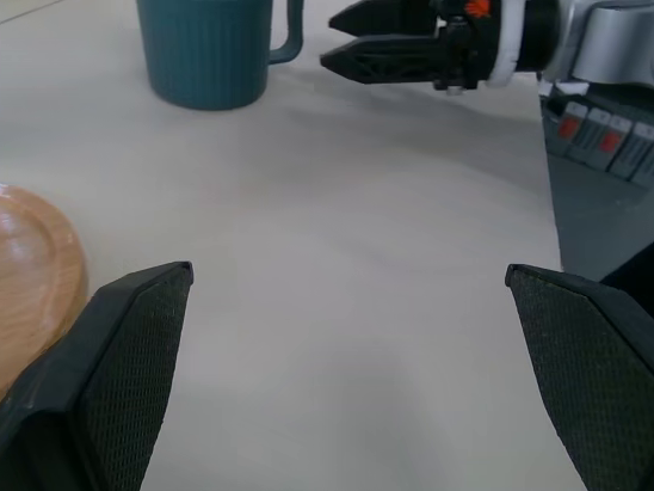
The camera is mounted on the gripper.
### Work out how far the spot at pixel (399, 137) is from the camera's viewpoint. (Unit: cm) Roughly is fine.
27

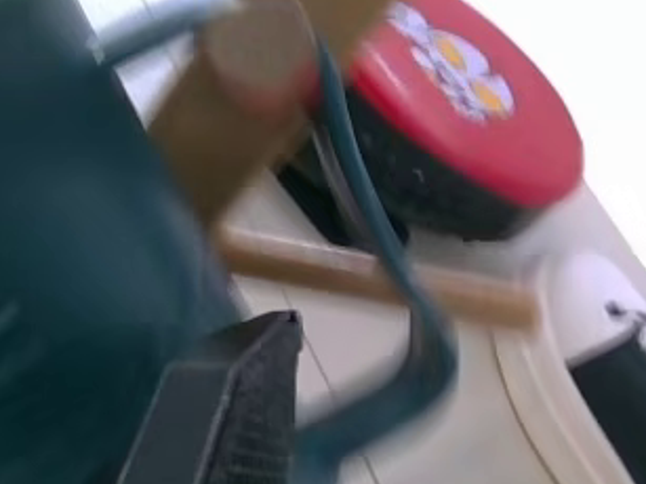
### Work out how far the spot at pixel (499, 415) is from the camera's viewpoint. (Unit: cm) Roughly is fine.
35

